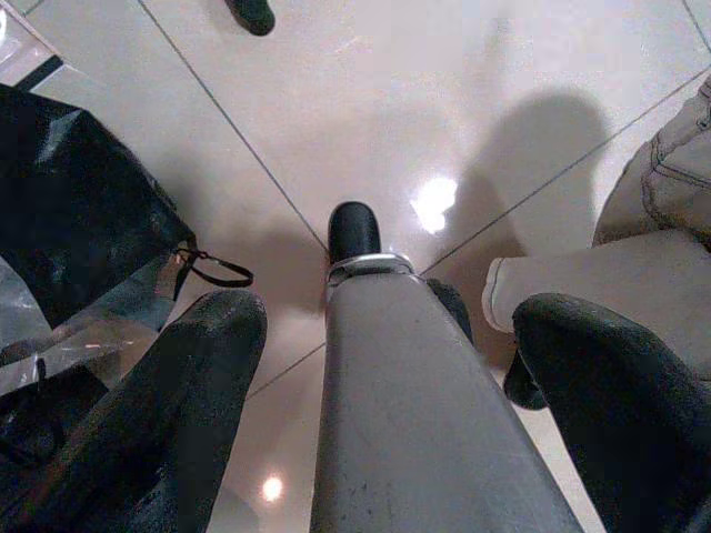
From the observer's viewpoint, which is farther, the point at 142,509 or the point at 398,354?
the point at 398,354

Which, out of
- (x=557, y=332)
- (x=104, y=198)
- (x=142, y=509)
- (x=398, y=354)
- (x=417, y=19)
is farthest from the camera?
(x=417, y=19)

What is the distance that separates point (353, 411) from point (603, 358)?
8.1 cm

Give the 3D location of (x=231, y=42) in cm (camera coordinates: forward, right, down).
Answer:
(57.7, -16.4, -29.0)

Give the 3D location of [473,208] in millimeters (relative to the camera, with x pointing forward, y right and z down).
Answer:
(616, 156, -81)

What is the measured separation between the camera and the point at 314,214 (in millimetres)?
617

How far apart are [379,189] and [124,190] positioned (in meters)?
0.31

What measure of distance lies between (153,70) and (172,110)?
5.5 centimetres

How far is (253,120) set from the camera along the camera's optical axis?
0.59 meters

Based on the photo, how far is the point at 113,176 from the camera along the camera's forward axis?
472 millimetres

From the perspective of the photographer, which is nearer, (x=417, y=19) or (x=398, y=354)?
(x=398, y=354)

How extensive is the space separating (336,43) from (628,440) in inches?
23.37

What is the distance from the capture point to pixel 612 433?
74 millimetres

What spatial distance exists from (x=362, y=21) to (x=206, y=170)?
11.00 inches

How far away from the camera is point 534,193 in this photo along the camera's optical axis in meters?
0.61

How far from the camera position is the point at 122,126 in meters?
0.59

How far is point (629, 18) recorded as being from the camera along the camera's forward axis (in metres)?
0.58

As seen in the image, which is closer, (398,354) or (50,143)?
(398,354)

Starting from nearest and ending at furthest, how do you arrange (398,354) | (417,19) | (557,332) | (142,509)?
(142,509)
(557,332)
(398,354)
(417,19)

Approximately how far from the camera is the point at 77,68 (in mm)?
577

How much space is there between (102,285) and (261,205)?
237mm

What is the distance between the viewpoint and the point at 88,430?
0.06 meters

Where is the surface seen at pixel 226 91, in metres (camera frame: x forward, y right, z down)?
(0.590, -0.175, -0.232)
